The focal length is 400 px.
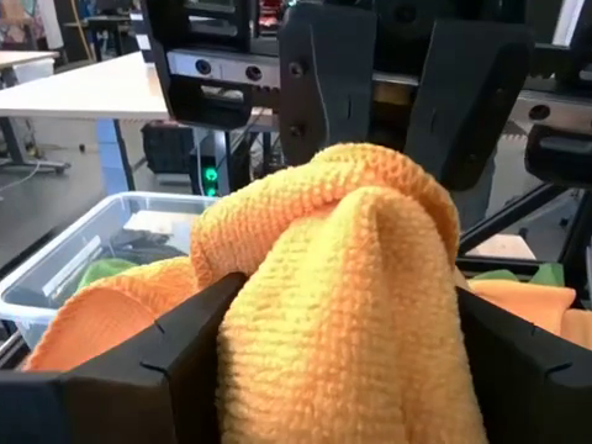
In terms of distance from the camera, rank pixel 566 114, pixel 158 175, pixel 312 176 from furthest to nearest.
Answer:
pixel 158 175 → pixel 566 114 → pixel 312 176

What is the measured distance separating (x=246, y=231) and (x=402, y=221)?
0.035 m

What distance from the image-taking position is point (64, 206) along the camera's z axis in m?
2.811

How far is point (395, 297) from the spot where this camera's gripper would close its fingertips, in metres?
0.037

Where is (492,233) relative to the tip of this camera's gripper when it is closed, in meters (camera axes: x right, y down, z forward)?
(0.266, -0.004, 0.447)

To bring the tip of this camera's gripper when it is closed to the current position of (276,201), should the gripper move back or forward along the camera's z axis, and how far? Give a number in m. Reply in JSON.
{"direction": "back", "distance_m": 0.022}

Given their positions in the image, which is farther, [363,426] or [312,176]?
[312,176]

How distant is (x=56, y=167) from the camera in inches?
130.81

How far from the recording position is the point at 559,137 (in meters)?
0.149

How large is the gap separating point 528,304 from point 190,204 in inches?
17.55

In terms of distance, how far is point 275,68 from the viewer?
0.474 feet

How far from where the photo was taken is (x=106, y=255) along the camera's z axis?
0.524 m

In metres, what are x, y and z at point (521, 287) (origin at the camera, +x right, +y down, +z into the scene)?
(0.262, 0.077, 0.459)

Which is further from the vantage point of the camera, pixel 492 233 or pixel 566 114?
pixel 492 233

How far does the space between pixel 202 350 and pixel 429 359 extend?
4.0cm

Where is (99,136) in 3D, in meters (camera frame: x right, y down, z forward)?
(-0.783, -0.342, 1.597)

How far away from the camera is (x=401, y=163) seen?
88mm

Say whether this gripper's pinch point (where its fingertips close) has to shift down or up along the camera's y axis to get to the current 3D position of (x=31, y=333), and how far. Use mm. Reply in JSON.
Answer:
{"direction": "down", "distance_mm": 85}

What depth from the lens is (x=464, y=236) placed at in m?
0.576

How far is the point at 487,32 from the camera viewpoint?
0.109 meters

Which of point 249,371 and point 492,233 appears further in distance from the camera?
point 492,233

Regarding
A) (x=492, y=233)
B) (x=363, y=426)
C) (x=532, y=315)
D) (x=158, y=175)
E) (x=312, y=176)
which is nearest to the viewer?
(x=363, y=426)

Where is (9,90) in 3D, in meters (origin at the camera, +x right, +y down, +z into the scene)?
(-1.134, -0.520, 1.582)

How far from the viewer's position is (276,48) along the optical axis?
151mm

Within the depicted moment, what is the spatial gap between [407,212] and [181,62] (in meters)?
0.114

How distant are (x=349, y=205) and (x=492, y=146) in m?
0.076

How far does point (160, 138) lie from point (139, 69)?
2.836 ft
